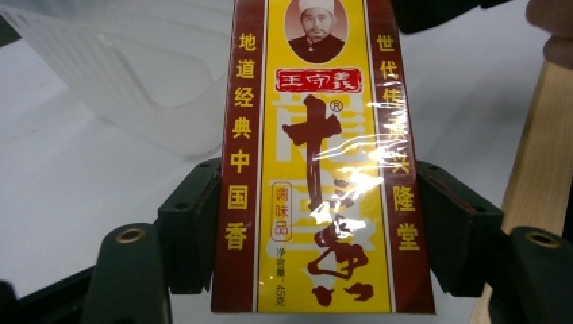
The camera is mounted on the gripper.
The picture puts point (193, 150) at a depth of 8 inches.
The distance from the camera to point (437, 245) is 3 inches.
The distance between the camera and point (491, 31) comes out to 11 inches.
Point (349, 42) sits 4 inches from the camera.
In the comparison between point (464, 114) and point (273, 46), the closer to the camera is point (273, 46).
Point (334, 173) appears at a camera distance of 3 inches.
